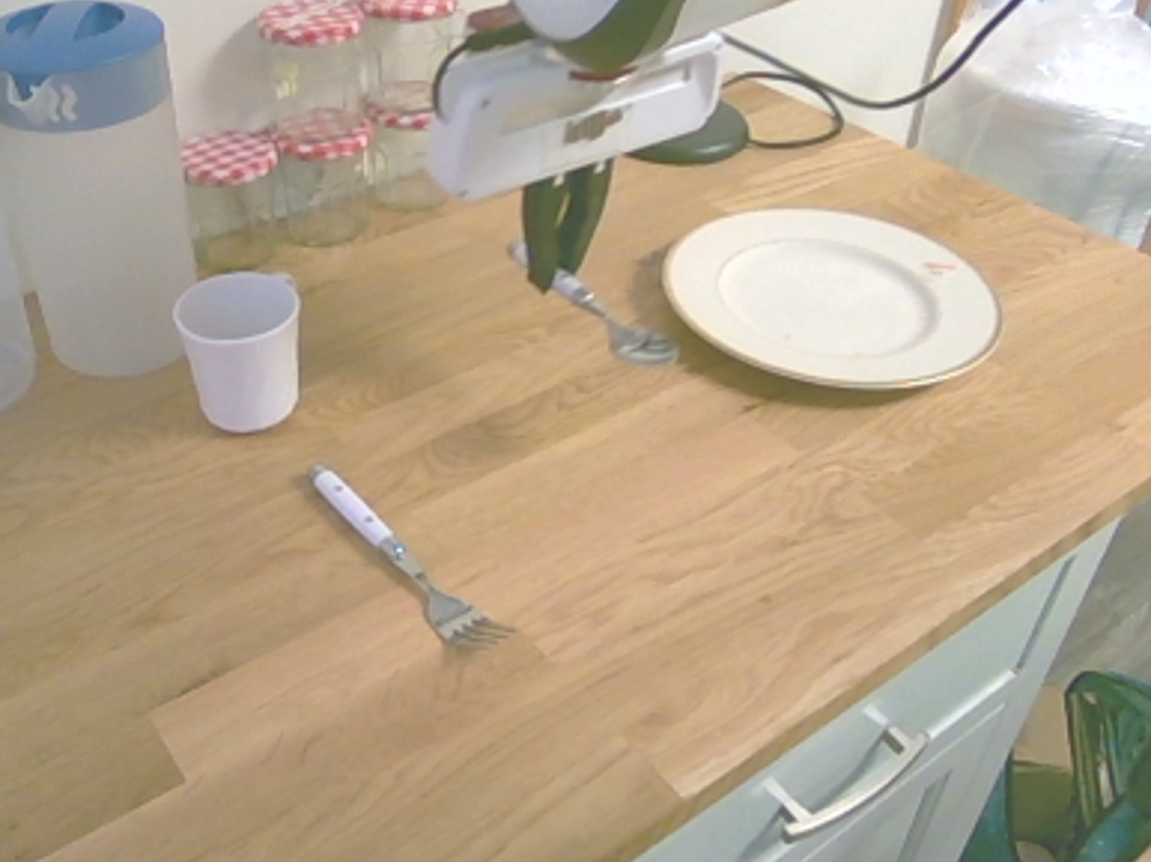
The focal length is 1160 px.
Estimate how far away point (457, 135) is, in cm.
65.0
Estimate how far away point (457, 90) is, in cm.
64.4
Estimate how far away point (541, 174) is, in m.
0.700
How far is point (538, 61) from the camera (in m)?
0.655
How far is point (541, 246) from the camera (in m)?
0.761
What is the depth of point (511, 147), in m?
0.672
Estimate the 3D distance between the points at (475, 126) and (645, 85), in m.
0.125
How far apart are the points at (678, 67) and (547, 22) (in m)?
0.225
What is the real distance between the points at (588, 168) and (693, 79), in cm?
8.4
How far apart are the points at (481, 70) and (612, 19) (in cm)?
16.1
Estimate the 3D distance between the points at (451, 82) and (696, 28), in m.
0.158
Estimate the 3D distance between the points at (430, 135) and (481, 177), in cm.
3.8
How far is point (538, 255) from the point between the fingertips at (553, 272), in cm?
2.4
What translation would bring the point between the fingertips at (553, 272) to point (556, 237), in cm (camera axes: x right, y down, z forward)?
-0.2, -2.0, -3.9
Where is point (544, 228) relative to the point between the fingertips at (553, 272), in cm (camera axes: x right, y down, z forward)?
-1.1, -2.5, -4.4
